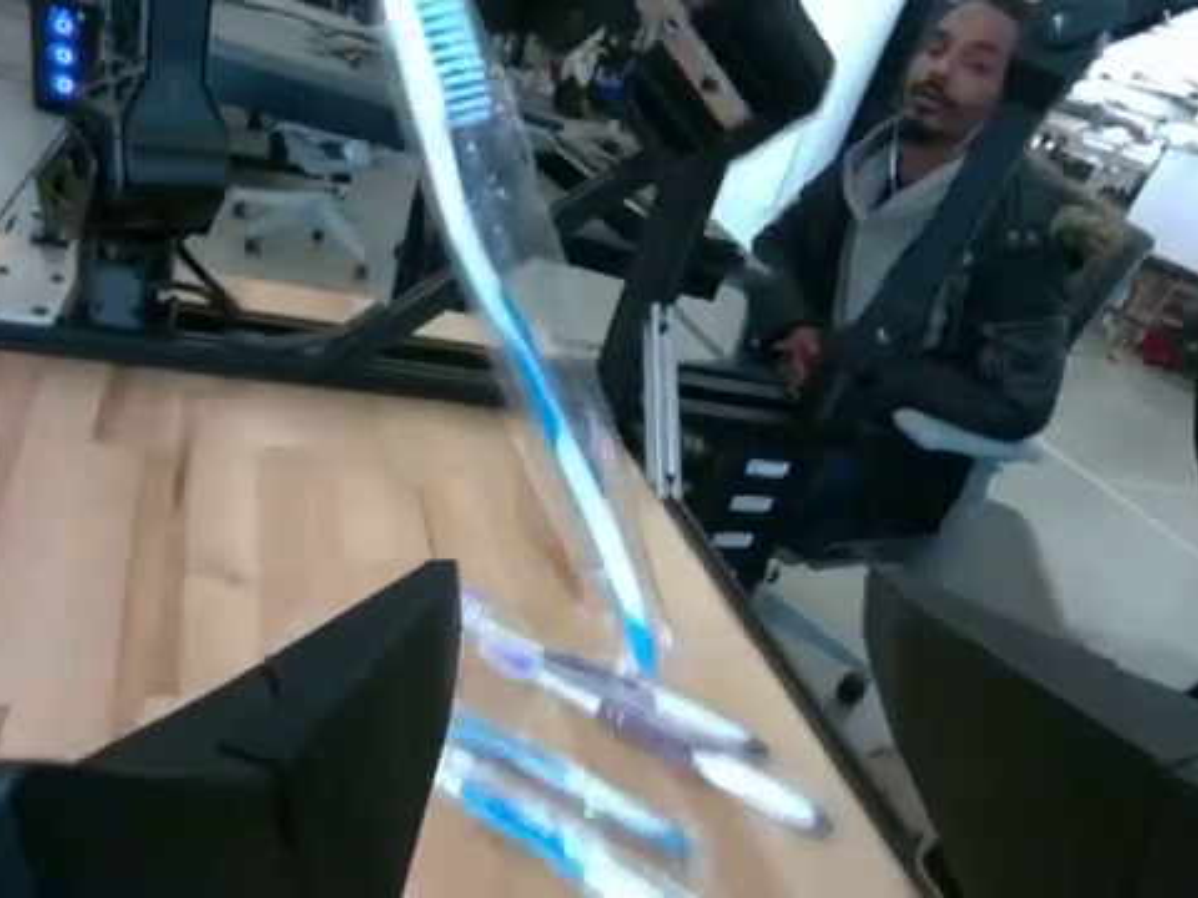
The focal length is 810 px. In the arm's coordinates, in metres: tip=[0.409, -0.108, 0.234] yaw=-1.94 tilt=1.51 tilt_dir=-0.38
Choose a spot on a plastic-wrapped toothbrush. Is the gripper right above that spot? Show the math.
Plastic-wrapped toothbrush: pixel (460, 108)
Spot straight below the gripper: below the image
Gap right in the image ≈ -0.056 m
Gap up in the image ≈ 0.096 m
Image right, in the arm's axes = (cos(yaw), sin(yaw)) = (cos(-1.94), sin(-1.94)) = (-0.361, -0.933)
Image up, in the arm's axes = (-sin(yaw), cos(yaw)) = (0.933, -0.361)
Move = gap right × image right + gap up × image up = -0.056 × (-0.361, -0.933) + 0.096 × (0.933, -0.361) = (0.110, 0.018) m
Goal = tip + move = (0.409, -0.108) + (0.110, 0.018) = (0.519, -0.090) m
Length of the move = √(0.110² + 0.018²) = 0.111 m
Lined up (within 0.02 m)? 0.111 ≥ 0.02, so no
